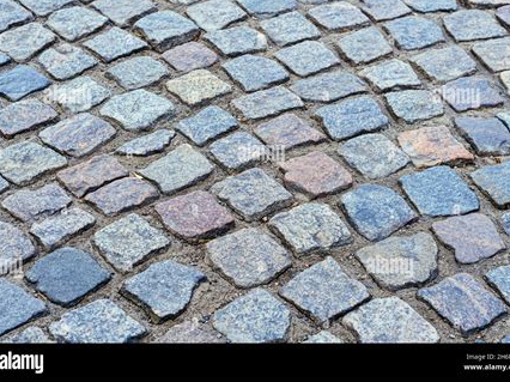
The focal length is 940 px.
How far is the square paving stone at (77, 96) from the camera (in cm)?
410.2
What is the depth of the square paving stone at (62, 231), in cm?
340.3
